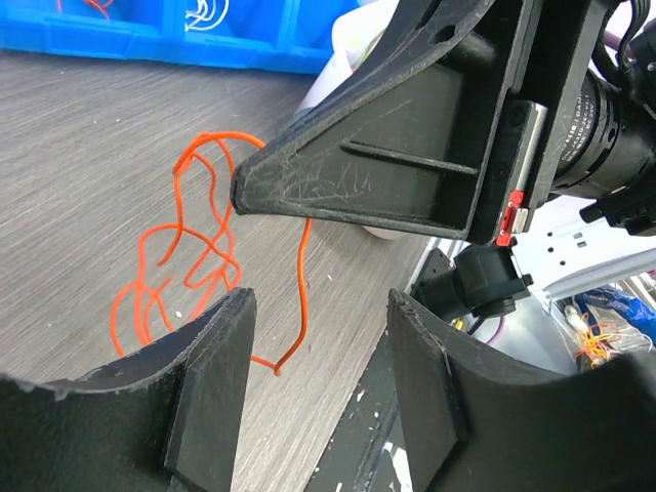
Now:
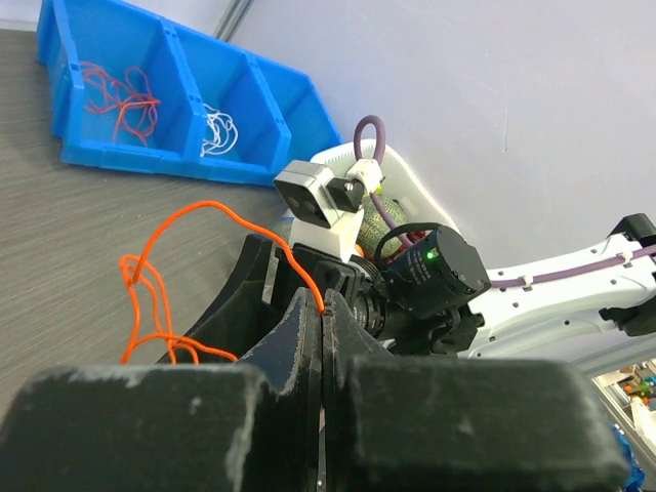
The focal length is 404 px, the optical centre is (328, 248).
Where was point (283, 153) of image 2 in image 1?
[291, 22]
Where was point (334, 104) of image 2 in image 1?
out of view
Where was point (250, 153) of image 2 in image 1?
[247, 25]
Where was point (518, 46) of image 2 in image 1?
out of view
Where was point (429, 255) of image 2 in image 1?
moved
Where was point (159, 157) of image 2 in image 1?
[130, 33]
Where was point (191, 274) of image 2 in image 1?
[197, 191]
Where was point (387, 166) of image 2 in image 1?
hidden
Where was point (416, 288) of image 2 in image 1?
moved
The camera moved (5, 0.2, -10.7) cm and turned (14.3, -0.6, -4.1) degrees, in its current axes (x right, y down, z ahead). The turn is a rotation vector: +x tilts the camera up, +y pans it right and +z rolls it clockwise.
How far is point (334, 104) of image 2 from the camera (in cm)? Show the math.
In image 1: out of view, so can't triangulate
Depth by eye ≈ 84.4 cm
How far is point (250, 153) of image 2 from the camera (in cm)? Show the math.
In image 1: (247, 25)
Lens distortion: small
Without the rotation = (247, 25) rotated by (-14.3, 0.6, 4.1) degrees = (270, 139)
Parallax in x = 270 − 250 = 20 px
Pixels from centre = 270 − 328 = -58 px
Depth = (focal length × move right − pixels from centre × move ahead) / parallax = (404 × 5 − (-58) × (-10.7)) / 20 = (2020 − 620.6) / 20 = 1399.4 / 20 = 70.0 cm
